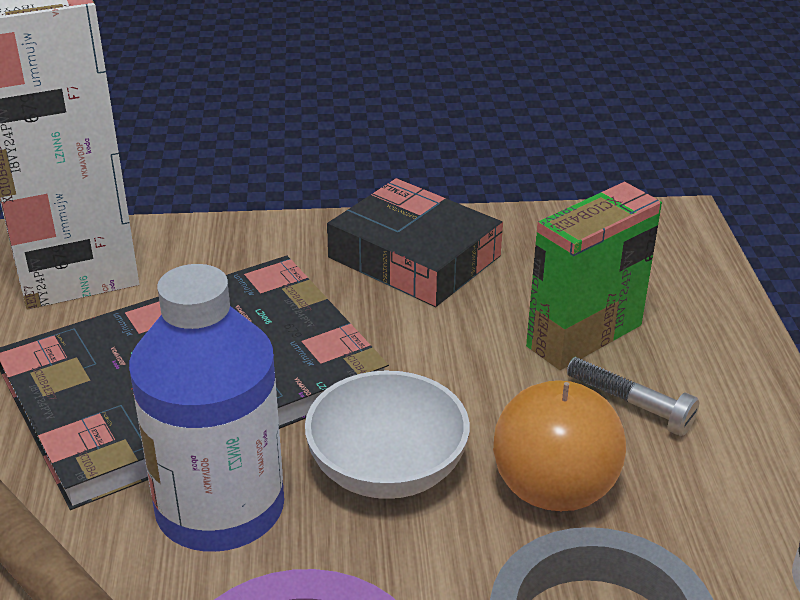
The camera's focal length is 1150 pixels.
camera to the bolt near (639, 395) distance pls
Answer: 621 mm
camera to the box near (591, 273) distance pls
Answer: 631 mm
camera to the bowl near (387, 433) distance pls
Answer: 612 mm
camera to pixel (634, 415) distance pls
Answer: 630 mm
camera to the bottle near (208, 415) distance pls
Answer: 499 mm
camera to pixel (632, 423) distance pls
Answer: 625 mm
